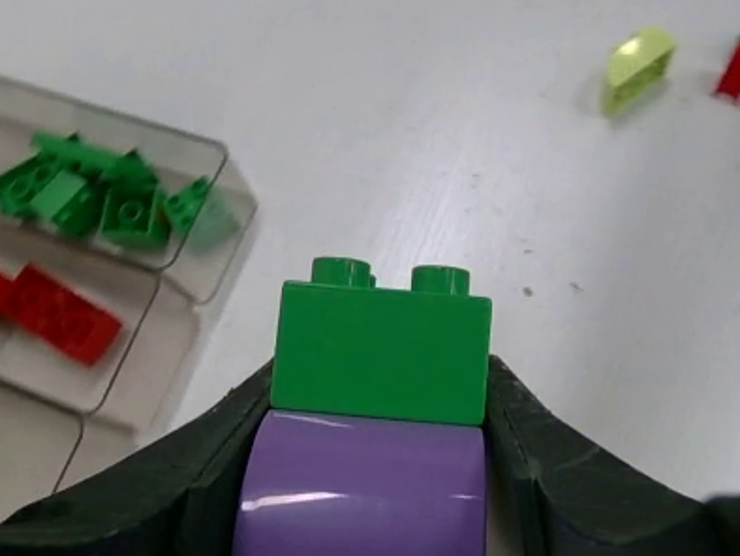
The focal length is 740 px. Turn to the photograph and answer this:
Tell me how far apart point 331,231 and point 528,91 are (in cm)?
15.1

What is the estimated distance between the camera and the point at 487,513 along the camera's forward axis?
0.097m

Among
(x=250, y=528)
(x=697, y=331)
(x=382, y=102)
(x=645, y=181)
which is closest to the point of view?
(x=250, y=528)

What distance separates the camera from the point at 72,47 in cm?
51.6

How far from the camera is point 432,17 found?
482mm

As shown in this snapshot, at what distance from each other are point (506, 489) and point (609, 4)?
45.2 centimetres

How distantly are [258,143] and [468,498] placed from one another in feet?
1.309

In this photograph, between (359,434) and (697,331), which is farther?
(697,331)

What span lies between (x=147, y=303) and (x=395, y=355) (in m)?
0.358

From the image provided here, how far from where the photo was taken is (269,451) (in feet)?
0.329

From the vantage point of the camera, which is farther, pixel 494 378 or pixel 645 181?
pixel 645 181

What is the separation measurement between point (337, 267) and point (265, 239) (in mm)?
332

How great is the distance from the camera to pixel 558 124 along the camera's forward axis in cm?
44.1

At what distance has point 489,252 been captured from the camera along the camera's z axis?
0.420m

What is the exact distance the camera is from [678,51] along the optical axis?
0.447 m

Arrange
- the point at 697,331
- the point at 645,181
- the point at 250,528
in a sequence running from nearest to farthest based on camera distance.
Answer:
the point at 250,528 < the point at 697,331 < the point at 645,181

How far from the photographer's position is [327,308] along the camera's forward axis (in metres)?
0.112

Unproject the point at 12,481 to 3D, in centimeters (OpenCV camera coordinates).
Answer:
(-19.8, 11.3, 41.4)

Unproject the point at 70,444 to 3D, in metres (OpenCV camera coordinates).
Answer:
(-0.167, 0.093, 0.417)

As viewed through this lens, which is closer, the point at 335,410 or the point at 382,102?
the point at 335,410

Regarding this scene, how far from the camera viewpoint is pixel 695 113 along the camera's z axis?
0.431 metres

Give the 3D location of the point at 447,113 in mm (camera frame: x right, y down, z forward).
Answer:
(49, -102, 455)
